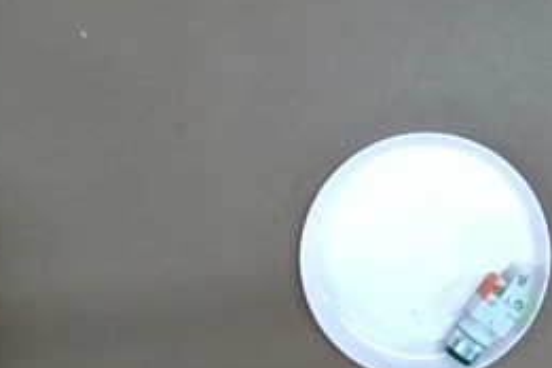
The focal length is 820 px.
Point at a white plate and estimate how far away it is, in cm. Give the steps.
Pixel: (428, 212)
Edge pixels: (301, 258), (550, 258)
Size in pixels = 550 - 301 = 249 px
Physical size ~ 18.5 cm
Distance from the camera = focal length * physical size / size in pixels = 820 * 18.5 / 249 = 60.9 cm
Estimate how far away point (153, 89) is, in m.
0.599
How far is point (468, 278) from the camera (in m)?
0.621
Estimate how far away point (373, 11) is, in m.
0.593
